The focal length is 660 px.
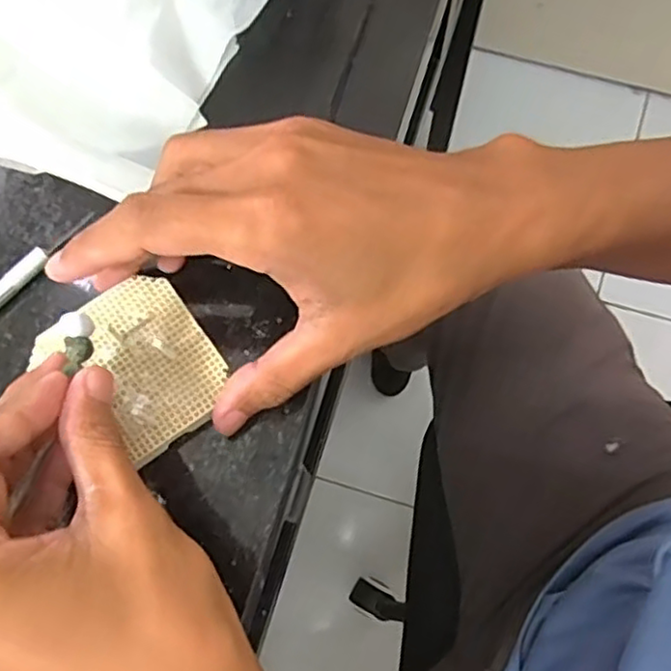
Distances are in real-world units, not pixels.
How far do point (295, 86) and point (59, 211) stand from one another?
0.134m

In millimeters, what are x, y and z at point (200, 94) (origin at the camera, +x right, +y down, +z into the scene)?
(-65, -113, 330)

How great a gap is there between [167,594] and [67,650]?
0.029 metres

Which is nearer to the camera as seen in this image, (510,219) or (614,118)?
(510,219)

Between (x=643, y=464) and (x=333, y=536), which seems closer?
(x=643, y=464)

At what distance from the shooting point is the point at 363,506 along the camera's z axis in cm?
97.6

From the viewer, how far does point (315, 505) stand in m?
0.968

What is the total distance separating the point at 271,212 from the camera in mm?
215

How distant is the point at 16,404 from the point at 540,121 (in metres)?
1.216

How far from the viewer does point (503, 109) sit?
1243mm

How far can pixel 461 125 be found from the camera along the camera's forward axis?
1.254 metres

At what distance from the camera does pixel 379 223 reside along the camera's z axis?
224 mm

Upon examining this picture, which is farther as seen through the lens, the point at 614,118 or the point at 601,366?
the point at 614,118

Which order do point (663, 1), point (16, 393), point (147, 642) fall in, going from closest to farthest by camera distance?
1. point (147, 642)
2. point (16, 393)
3. point (663, 1)

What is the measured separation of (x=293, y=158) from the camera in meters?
0.225

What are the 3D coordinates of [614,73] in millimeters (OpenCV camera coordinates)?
(466, -430, 1171)

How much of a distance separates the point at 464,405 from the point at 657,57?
0.887 m

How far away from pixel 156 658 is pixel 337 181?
0.156 metres

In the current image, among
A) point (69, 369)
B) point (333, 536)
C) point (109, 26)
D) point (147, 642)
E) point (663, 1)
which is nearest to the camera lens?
point (147, 642)

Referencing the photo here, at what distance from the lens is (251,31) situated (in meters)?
0.340

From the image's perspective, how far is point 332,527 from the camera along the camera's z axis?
0.960 m

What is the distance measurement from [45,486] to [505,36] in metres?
1.149

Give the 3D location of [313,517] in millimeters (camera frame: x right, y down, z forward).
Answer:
(-33, 274, 962)
